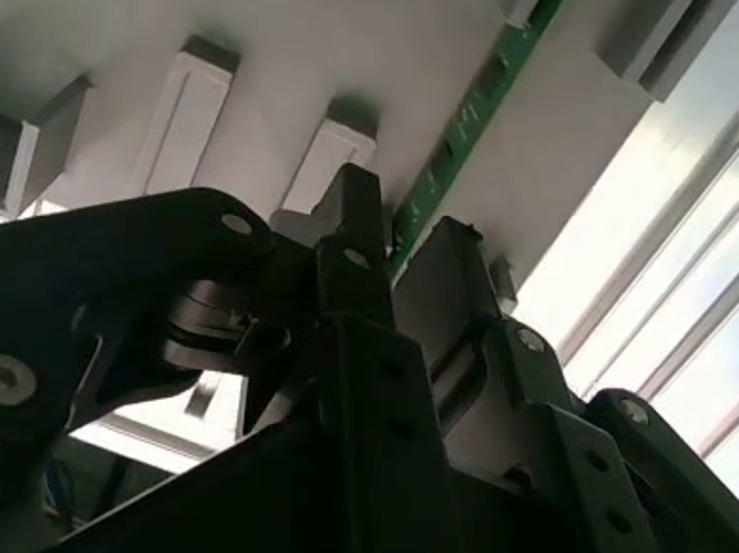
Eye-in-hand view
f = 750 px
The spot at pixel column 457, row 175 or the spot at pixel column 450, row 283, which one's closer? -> spot at pixel column 450, row 283
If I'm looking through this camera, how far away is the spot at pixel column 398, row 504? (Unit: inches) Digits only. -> 2.9
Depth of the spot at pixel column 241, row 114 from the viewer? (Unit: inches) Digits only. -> 9.3
